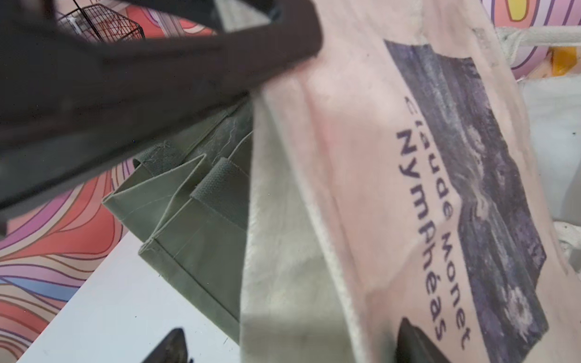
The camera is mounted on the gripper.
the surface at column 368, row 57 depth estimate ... 0.112 m.
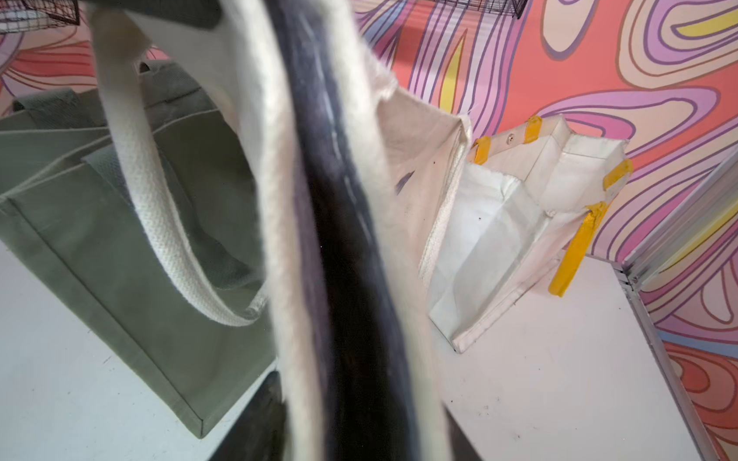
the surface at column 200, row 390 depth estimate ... 0.334 m.
